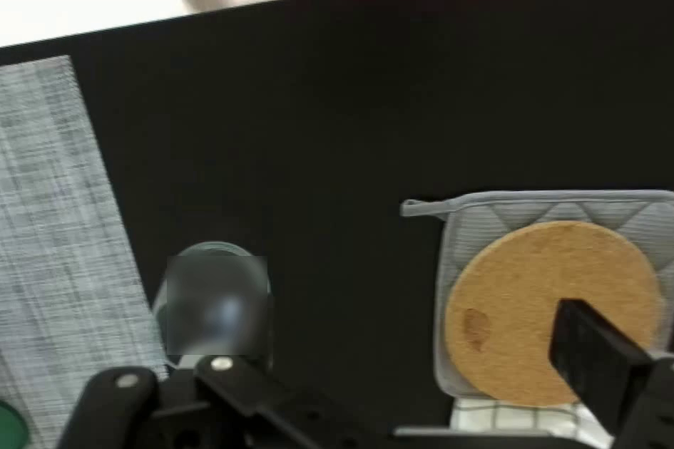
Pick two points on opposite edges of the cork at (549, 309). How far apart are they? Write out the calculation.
Actual size ≈ 18.2 cm
Opposite edges: (461, 373), (636, 247)
Size in the image = √((636 − 461)² + (373 − 247)²) = 216 px
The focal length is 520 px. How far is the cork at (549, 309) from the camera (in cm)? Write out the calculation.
Depth = focal length × actual size ÷ size in the image = 520 × 18.2 ÷ 216 = 43.8 cm
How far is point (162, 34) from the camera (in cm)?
40.4
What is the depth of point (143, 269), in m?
0.492
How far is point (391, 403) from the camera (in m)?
0.535
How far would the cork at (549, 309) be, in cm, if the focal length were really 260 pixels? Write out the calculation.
Depth = focal length × actual size ÷ size in the image = 260 × 18.2 ÷ 216 = 21.9 cm
